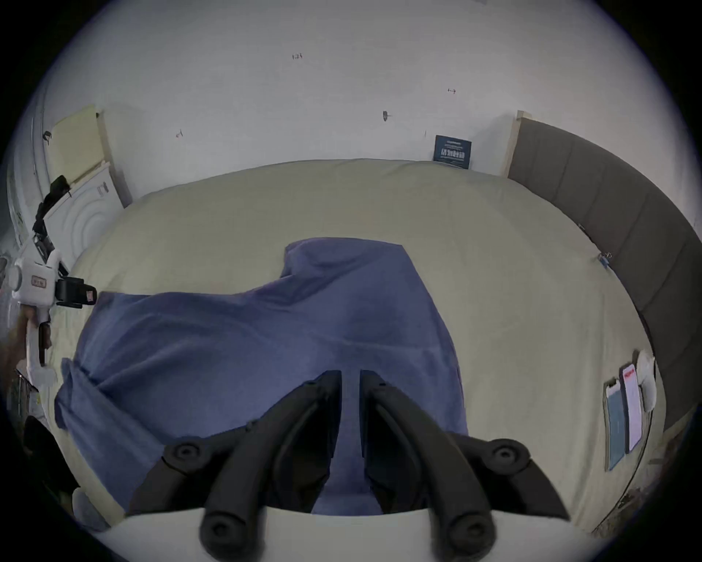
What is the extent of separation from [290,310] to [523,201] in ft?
2.244

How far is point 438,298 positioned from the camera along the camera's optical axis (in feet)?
0.755

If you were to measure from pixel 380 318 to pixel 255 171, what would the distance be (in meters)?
0.783

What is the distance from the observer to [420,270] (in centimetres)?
26.2

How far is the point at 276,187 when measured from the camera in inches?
20.02

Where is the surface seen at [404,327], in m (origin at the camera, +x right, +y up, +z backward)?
(0.054, -0.046, -0.202)

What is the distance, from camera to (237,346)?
185 millimetres

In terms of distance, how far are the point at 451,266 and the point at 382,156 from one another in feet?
2.327

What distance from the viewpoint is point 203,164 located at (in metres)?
0.739

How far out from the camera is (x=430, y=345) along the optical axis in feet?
0.615

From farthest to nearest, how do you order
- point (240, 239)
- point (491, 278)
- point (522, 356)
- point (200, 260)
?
point (240, 239) > point (200, 260) > point (491, 278) > point (522, 356)

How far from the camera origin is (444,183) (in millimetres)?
507

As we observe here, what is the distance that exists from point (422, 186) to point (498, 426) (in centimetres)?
51.8

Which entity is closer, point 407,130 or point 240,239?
point 240,239

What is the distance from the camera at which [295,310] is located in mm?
213

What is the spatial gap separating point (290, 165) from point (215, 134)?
440 mm

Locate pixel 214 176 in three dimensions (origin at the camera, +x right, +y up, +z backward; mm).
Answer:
(-665, 512, -785)

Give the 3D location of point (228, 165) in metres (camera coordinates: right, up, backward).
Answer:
(-0.568, 0.539, -0.762)

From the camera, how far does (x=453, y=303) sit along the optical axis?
22.5 centimetres

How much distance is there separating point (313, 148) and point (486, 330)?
87.2 cm

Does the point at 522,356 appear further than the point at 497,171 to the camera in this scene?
No

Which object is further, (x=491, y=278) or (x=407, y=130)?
(x=407, y=130)

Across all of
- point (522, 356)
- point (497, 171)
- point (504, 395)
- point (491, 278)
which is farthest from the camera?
point (497, 171)
